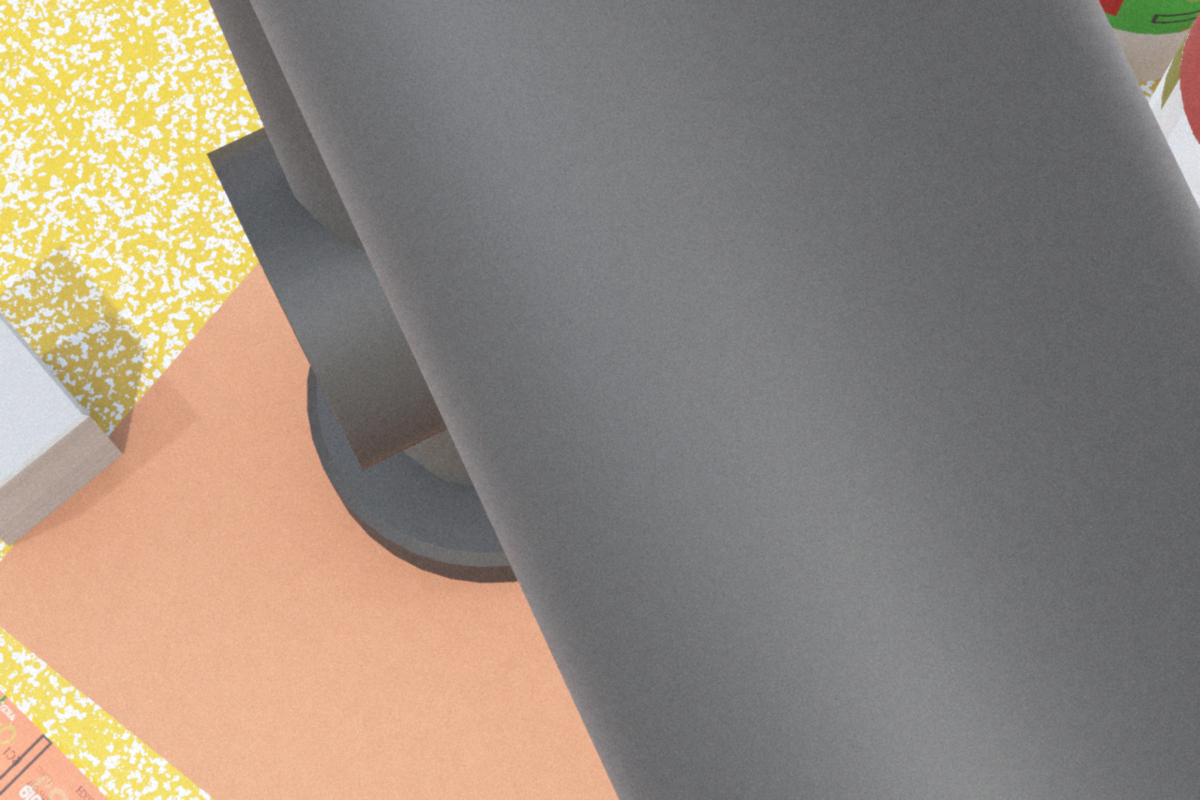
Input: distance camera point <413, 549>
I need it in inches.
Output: Approximately 27.6 inches.
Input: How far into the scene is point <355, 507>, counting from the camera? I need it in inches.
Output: Approximately 27.8 inches.
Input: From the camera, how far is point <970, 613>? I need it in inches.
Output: Approximately 6.5 inches.
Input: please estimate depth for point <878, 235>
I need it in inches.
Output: Approximately 6.6 inches.
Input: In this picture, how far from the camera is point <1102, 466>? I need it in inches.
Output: Approximately 6.6 inches.
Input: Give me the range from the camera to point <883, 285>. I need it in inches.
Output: Approximately 6.6 inches.
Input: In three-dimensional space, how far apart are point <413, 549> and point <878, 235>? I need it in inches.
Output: Approximately 21.4 inches.
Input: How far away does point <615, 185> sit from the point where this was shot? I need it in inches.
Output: Approximately 6.7 inches.
